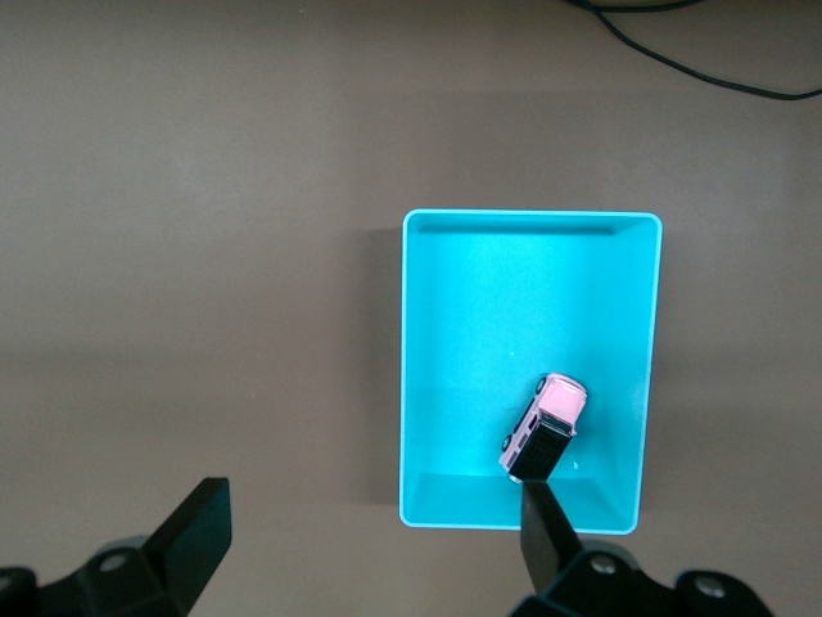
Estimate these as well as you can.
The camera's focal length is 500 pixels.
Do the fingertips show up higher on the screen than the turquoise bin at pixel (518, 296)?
no
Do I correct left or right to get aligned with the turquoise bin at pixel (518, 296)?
right
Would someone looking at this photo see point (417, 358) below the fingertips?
no
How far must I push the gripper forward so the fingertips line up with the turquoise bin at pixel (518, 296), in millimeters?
412 mm
